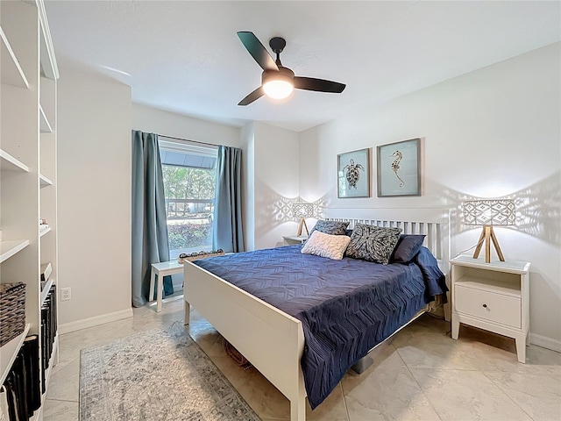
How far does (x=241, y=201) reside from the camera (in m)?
4.21

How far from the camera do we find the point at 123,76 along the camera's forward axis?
2555mm

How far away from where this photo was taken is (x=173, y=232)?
3.69 metres

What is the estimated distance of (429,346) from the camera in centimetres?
213

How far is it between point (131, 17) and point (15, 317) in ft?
6.48

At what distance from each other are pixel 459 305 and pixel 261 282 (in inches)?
72.0

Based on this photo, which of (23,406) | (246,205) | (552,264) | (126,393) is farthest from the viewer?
(246,205)

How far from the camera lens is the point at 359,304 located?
1.63m

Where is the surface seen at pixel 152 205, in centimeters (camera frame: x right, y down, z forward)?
(-170, -6, 325)

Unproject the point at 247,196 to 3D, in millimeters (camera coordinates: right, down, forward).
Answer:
(-554, -244, 4117)

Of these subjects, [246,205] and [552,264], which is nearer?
[552,264]

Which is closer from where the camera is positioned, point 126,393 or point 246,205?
point 126,393

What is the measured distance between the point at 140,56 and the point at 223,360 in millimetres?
2718

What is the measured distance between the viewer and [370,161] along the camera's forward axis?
3.37m

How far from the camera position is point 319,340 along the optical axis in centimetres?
132

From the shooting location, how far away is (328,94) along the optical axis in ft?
9.62

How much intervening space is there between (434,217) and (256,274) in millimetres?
2105

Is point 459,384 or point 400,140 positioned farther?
point 400,140

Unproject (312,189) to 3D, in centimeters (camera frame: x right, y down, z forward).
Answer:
(56, -36, 427)

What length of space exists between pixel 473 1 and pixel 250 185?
3165mm

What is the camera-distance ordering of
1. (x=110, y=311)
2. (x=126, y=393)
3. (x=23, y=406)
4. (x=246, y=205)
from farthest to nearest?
(x=246, y=205)
(x=110, y=311)
(x=126, y=393)
(x=23, y=406)

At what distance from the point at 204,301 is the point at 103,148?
1.98m

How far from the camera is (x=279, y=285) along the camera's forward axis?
174 cm
